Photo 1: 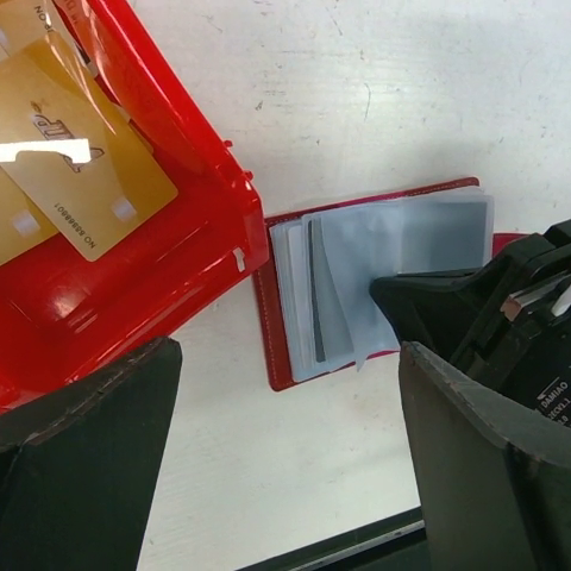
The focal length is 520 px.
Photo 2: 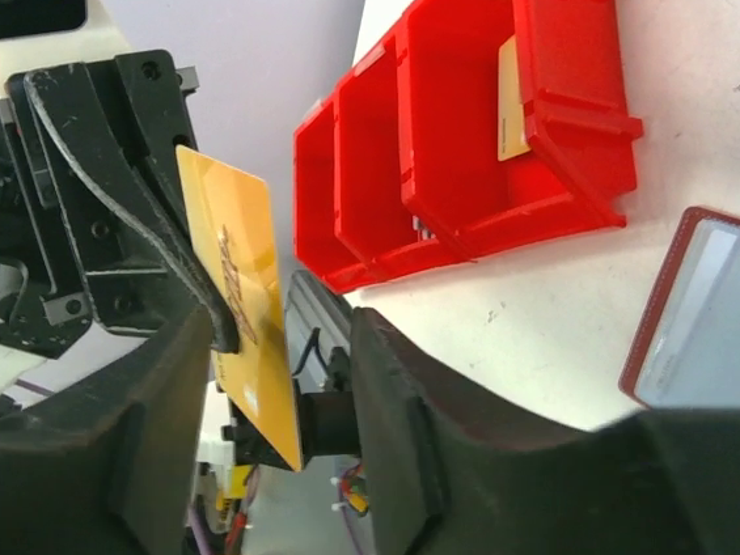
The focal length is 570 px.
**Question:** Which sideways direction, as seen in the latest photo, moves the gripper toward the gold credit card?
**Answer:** left

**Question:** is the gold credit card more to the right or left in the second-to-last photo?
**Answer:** left

